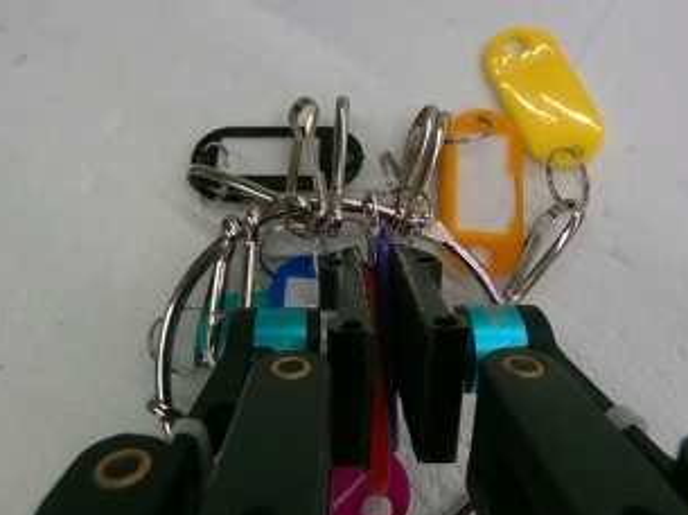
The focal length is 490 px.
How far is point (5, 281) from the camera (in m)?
0.135
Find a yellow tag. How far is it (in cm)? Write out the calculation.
Pixel: (551, 111)
Opposite edges: (510, 114), (578, 79)
Apparent size = sqrt((578 - 510)**2 + (114 - 79)**2) = 76 px
Physical size ~ 2.1 cm
Depth = focal length * physical size / apparent size = 490 * 2.1 / 76 = 13.5 cm
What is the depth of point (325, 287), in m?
0.094
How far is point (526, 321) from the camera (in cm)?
8.2
